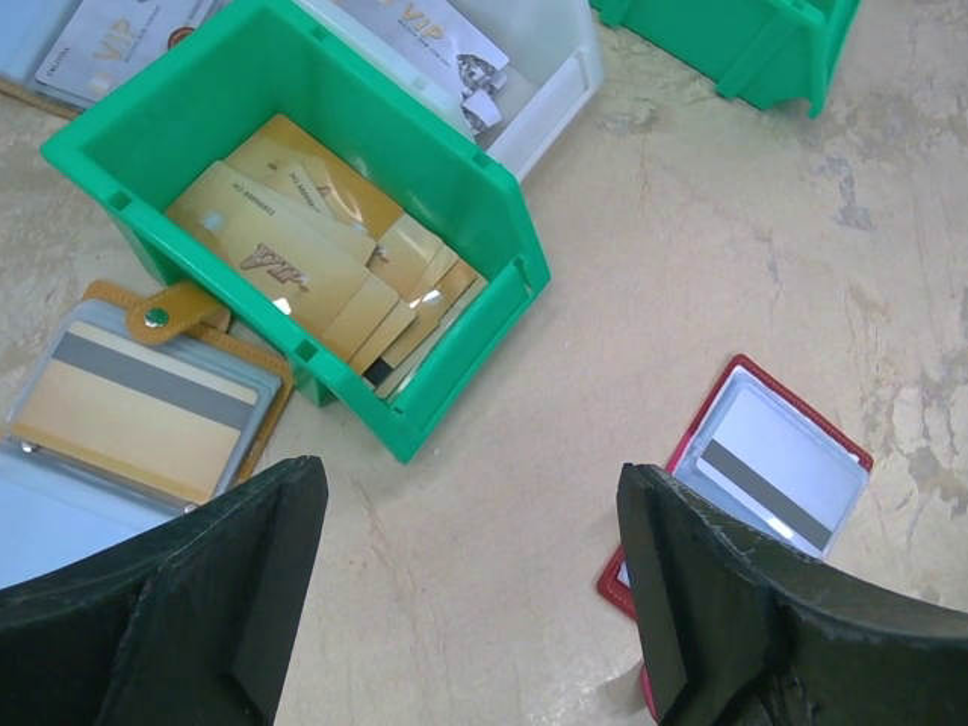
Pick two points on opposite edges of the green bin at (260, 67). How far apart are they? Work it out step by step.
Real size ≈ 18.4 cm
Opposite edges: (140, 73), (492, 350)
Size in the image = √((492 - 140)² + (350 - 73)²) = 448 px
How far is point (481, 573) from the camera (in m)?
0.314
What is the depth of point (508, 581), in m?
0.316
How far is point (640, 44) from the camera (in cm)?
42.6
